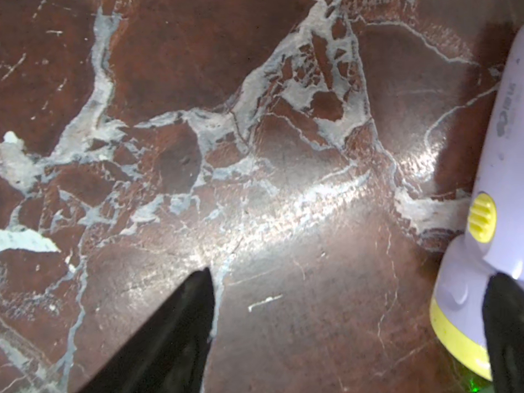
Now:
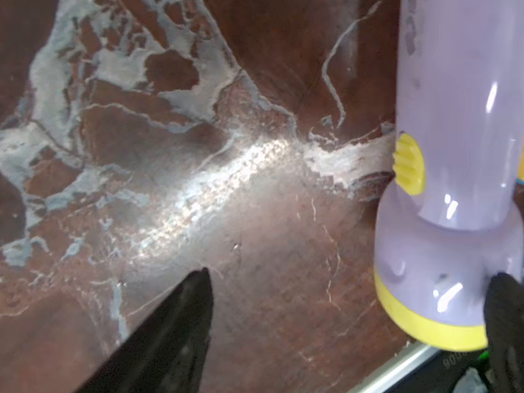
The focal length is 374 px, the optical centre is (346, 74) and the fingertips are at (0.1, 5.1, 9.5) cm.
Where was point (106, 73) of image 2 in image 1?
[287, 95]
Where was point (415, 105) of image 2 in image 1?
[497, 172]
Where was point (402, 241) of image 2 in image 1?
[467, 275]
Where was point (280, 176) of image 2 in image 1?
[373, 206]
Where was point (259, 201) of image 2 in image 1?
[351, 222]
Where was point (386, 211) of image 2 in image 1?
[453, 254]
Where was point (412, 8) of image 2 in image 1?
[506, 105]
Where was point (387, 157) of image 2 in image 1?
[455, 218]
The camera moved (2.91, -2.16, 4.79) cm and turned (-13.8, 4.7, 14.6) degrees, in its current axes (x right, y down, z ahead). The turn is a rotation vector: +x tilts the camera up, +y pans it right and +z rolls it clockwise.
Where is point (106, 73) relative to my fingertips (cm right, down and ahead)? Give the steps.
Match in image 1: (287, 95)
Lens distortion: small
With the camera's turn undone = (287, 95) rotated by (13.8, -4.7, -14.6) degrees = (250, 23)
Parallax in x = 250 − 106 = 144 px
Pixels from centre = 250 − 346 = -96 px
Depth = (focal length × move right − pixels from centre × move ahead) / parallax = (374 × 2.91 − (-96) × 4.79) / 144 = (1088.34 − (-459.84)) / 144 = 1548.18 / 144 = 10.8 cm
Right of the camera = (x − centre x) × depth / focal length = (106 − 346) × 10.8 / 374 = -6.9 cm
Down from the camera = (y − centre y) × depth / focal length = (73 − 74) × 10.8 / 374 = 0.0 cm
Offset = (right, down, depth) − fingertips = (-6.9, 0.0, 10.8) − (0.1, 5.1, 9.5) = (-7.0, -5.1, 1.3) cm
Between the fingers? no
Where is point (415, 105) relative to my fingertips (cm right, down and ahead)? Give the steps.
Match in image 1: (497, 172)
Lens distortion: small, but non-square pixels can throw off triangulation
Depth by eye ≈ 9.9 cm
Right of the camera = (x − centre x) × depth / focal length = (415 − 346) × 9.9 / 374 = 1.8 cm
Down from the camera = (y − centre y) × depth / focal length = (105 − 74) × 9.9 / 374 = 0.8 cm
Offset = (right, down, depth) − fingertips = (1.8, 0.8, 9.9) − (0.1, 5.1, 9.5) = (1.7, -4.3, 0.4) cm
Between the fingers? no
